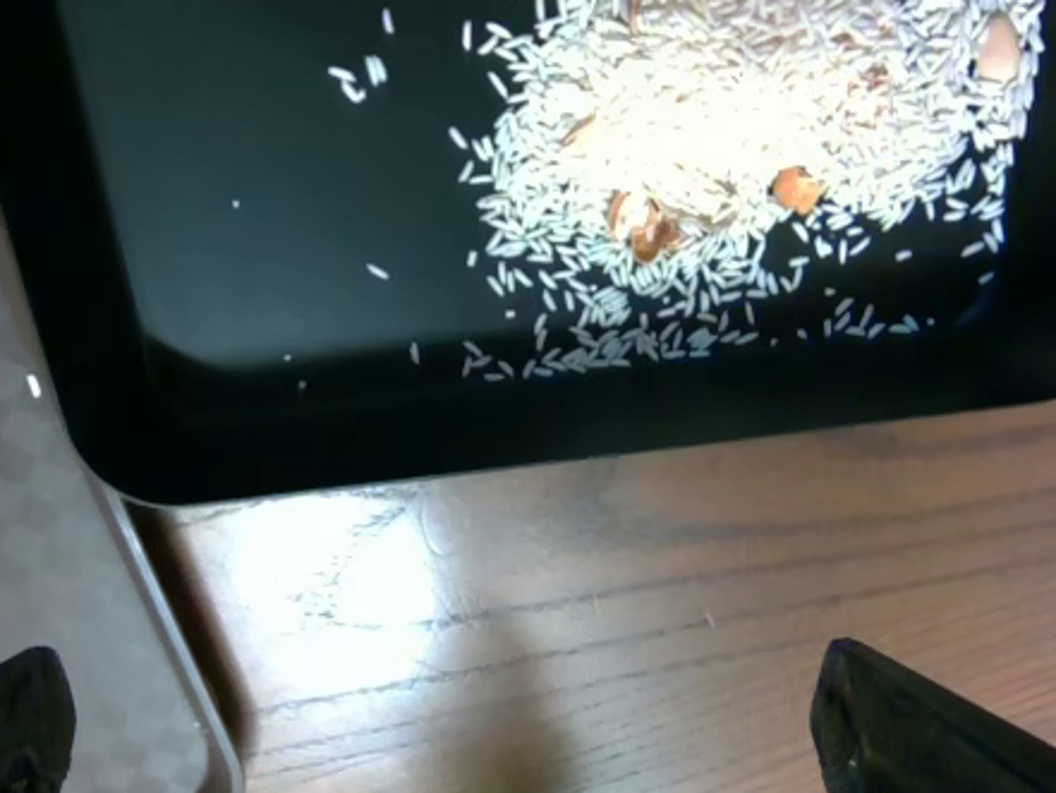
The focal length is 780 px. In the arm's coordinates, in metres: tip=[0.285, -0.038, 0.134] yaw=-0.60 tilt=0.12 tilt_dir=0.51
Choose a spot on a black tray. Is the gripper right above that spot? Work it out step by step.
Black tray: pixel (185, 286)
Where the gripper would land: (404, 390)
Error right in the image ≈ -0.062 m
Error up in the image ≈ 0.032 m
Image right, in the arm's axes = (cos(yaw), sin(yaw)) = (cos(-0.60), sin(-0.60)) = (0.825, -0.565)
Image up, in the arm's axes = (-sin(yaw), cos(yaw)) = (0.565, 0.825)
Move = error right × image right + error up × image up = -0.062 × (0.825, -0.565) + 0.032 × (0.565, 0.825) = (-0.033, 0.061) m
Goal = tip + move = (0.285, -0.038) + (-0.033, 0.061) = (0.252, 0.023) m
Distance to move = √((-0.033)² + 0.061²) = 0.069 m
Lined up (within 0.02 m)? 0.069 ≥ 0.02, so no
